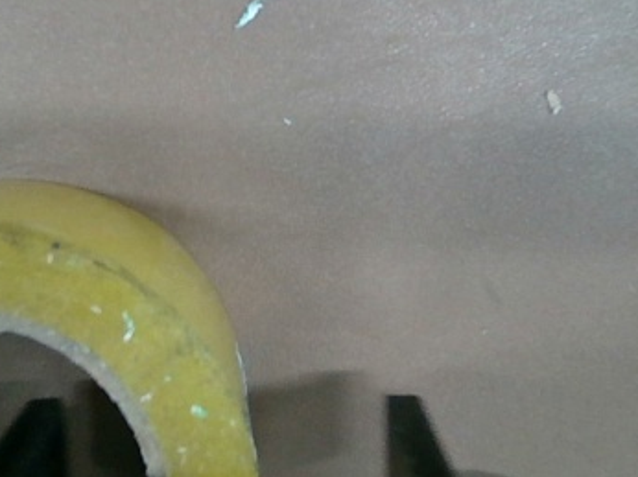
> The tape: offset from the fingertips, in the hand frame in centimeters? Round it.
2 cm to the left; 5 cm up; 5 cm back
